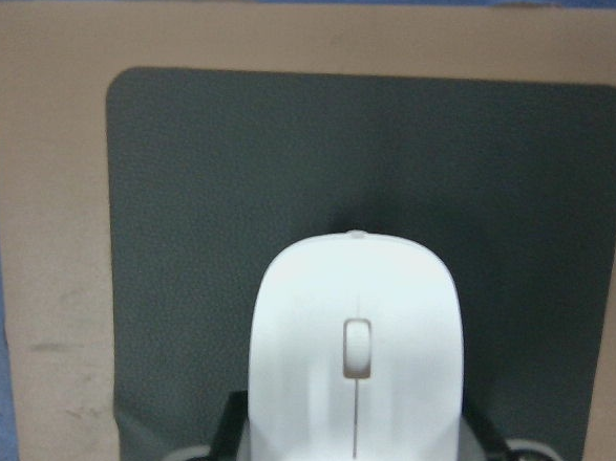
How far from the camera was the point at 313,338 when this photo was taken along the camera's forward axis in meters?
0.140

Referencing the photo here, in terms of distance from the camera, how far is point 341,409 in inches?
5.52

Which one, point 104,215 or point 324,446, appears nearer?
point 324,446

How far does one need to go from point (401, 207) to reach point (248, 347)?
0.071m

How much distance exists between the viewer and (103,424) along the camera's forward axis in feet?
0.576

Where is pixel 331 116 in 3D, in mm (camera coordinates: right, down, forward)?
(7, -36, 154)

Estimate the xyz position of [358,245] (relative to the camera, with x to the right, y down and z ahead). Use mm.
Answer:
(15, 4, 142)

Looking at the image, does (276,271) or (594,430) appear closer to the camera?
(276,271)

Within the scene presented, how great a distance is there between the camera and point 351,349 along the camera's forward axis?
13.9 cm

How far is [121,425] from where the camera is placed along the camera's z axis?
0.575ft

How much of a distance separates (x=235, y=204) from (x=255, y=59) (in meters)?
0.046

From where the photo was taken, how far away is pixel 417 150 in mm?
154

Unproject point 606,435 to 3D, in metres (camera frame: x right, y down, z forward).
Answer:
(0.105, 0.072, 0.167)

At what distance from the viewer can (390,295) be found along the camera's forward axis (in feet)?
0.461

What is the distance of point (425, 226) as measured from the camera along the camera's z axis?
158 mm

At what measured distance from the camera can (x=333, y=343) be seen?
140 millimetres

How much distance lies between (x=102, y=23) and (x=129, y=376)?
0.118 meters

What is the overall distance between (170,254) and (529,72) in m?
0.129

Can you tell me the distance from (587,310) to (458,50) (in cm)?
9.6

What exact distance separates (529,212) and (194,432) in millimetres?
138

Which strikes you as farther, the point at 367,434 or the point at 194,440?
the point at 194,440
